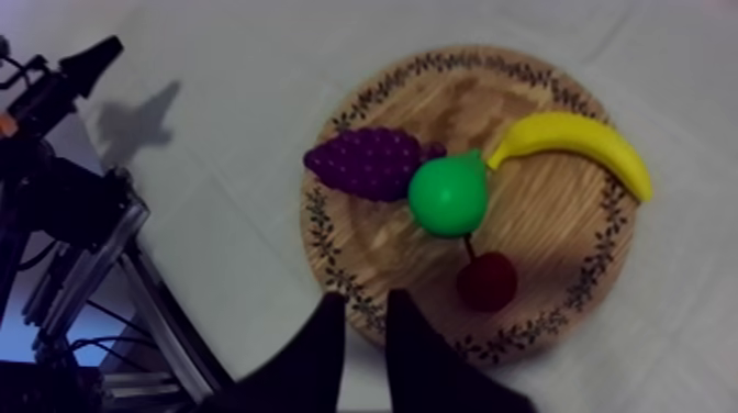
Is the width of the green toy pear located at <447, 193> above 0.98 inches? yes
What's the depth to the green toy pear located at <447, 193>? Somewhere near 12.5 inches.
